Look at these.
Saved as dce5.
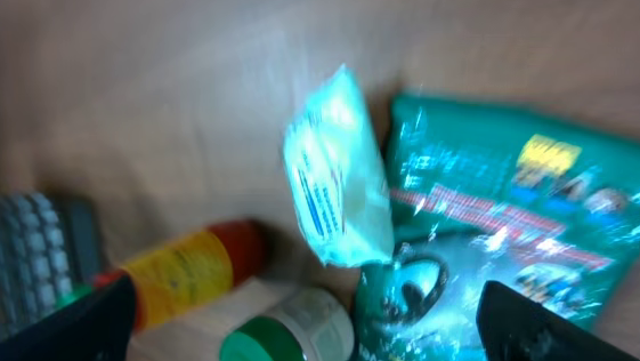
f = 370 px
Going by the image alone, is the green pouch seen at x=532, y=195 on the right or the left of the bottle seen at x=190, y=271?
Right

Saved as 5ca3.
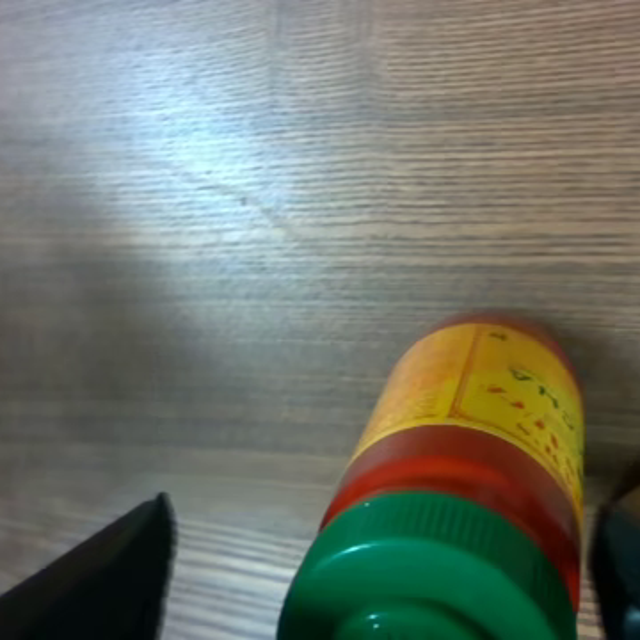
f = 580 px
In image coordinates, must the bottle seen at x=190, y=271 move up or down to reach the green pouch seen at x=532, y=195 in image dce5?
Up

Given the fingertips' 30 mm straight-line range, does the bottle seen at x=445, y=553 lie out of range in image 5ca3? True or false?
False

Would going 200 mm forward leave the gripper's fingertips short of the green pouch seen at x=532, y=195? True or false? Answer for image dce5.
False

